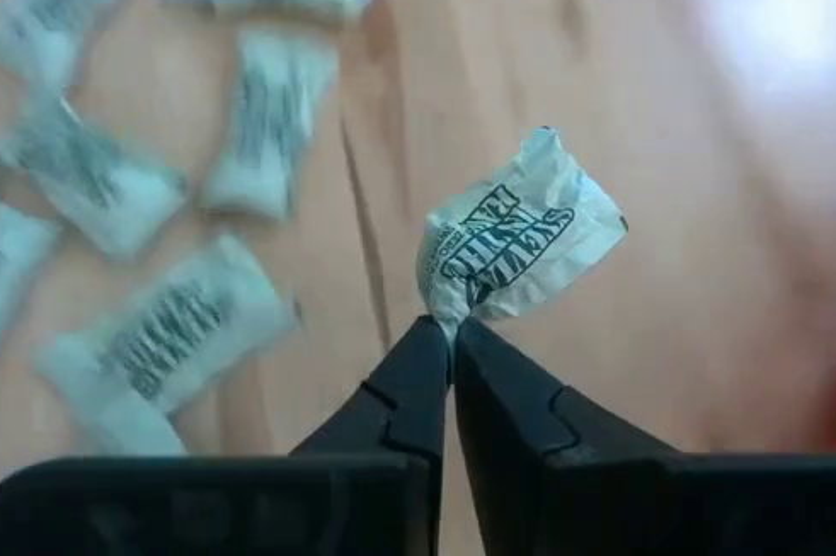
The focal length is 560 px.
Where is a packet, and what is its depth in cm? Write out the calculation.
Position in the image: (286, 62)
Opposite edges: (233, 116), (312, 135)
Size in the image = √((312 − 233)² + (135 − 116)²) = 81 px
Real size ≈ 2.3 cm
Depth = focal length × real size / size in the image = 560 × 2.3 / 81 = 15.9 cm
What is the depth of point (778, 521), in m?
0.037
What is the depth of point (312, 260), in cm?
15.3
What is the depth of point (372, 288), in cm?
15.2
